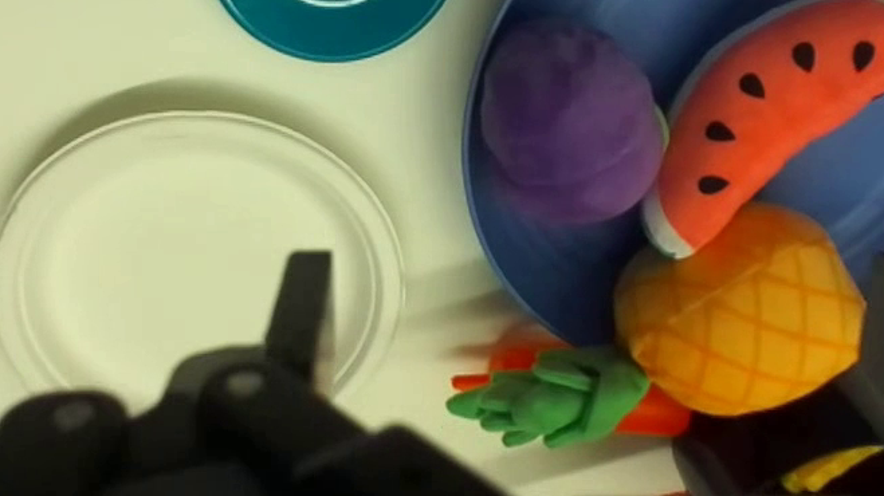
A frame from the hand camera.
Prompt: Relative to the pineapple, is steering to the left a move away from or toward it?
Response: Away from.

Prompt: Scanning this photo from bottom to top, which do you reach first, the watermelon or the pineapple?
Response: The pineapple.

